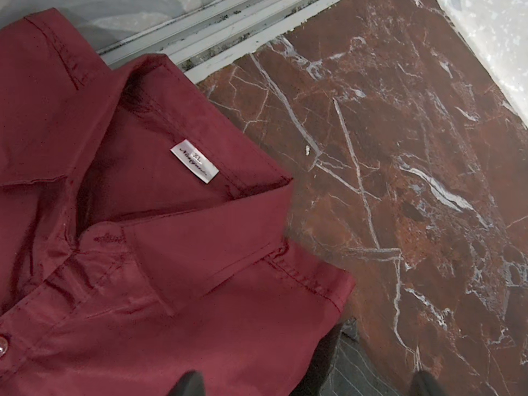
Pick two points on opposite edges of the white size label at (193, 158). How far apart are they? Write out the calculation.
Actual size: about 3.2 cm
Opposite edges: (178, 144), (212, 177)
Size in pixels = sqrt((212 - 178)^2 + (177 - 144)^2) = 47 px
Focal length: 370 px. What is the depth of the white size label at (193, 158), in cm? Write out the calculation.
Distance from the camera = focal length * actual size / size in pixels = 370 * 3.2 / 47 = 25.2 cm
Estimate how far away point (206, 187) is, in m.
0.26
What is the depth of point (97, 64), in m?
0.26
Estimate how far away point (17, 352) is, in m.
0.19
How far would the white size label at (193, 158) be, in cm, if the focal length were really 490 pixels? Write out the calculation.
Distance from the camera = focal length * actual size / size in pixels = 490 * 3.2 / 47 = 33.4 cm
